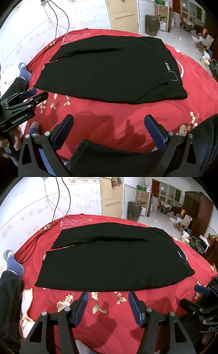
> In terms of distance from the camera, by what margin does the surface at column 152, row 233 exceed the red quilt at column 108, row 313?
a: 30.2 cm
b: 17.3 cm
b
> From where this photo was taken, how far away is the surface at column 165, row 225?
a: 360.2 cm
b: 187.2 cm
b
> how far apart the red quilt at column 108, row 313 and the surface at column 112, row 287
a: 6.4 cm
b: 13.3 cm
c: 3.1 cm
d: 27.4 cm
a
